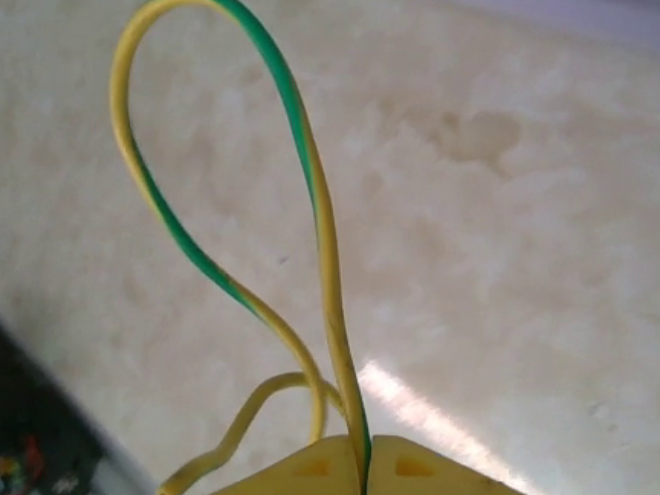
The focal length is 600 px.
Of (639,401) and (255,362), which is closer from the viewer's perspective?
(639,401)

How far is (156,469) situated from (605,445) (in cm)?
27.7

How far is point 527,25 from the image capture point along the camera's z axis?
0.848 ft

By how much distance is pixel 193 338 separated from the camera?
37.4 centimetres

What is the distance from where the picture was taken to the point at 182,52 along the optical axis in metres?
0.388

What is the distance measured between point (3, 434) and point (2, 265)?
142 millimetres

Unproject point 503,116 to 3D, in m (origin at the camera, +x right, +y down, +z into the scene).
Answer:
(0.078, -0.058, 0.264)

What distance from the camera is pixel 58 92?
468mm

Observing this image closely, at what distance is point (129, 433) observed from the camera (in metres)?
0.406

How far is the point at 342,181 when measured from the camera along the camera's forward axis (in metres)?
0.313

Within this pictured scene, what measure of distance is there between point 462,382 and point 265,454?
12.9cm

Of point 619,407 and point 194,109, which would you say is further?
point 194,109

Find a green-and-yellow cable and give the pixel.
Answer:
[217,130]

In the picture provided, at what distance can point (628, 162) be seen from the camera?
233 millimetres

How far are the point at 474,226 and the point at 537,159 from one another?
4.0cm

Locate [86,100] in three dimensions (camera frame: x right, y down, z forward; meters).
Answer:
(-0.178, -0.108, 0.447)

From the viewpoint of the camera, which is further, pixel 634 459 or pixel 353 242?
pixel 353 242

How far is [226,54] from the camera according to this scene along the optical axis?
0.365 metres
